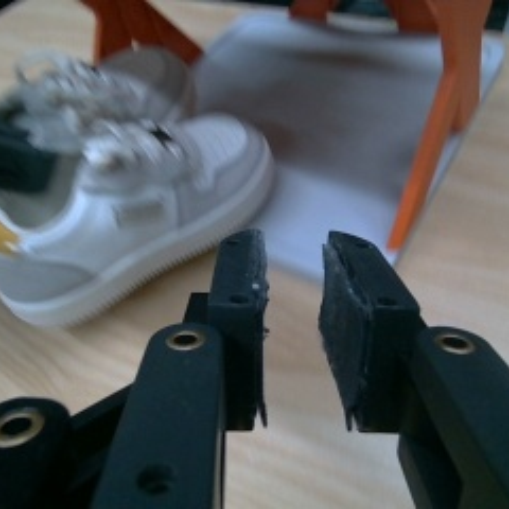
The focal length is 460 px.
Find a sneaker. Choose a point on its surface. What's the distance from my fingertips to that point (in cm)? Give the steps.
Where the fingertips would meet: pixel (292, 281), depth ~ 11.2 cm
Sneaker: pixel (164, 187), depth ~ 21.8 cm
Forward = object depth - fingertip depth = 21.8 - 11.2 = 10.6 cm
Right of the fingertips ~ -5.2 cm
Down from the fingertips ~ -3.8 cm
Distance = sqrt(forward**2 + right**2 + down**2) = sqrt(10.6**2 + (-5.2)**2 + (-3.8)**2) = 12.4 cm
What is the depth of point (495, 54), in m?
0.341
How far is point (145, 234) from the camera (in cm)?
22.1
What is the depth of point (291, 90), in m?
0.354
